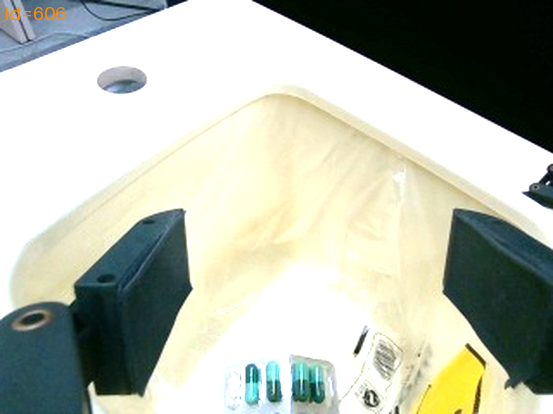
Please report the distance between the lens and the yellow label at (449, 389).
16.0cm.
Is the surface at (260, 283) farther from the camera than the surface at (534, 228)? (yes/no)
Yes.
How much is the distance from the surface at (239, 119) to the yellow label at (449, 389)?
15.3cm.
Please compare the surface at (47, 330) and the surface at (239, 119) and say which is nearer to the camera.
The surface at (47, 330).
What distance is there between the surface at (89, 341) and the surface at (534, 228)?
16.0cm.
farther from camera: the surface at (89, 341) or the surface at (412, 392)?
The surface at (412, 392).
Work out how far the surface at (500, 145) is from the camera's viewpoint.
41.3cm.
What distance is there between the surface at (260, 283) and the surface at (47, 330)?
20.4cm.
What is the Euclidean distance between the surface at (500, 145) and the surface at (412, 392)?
31.6cm.
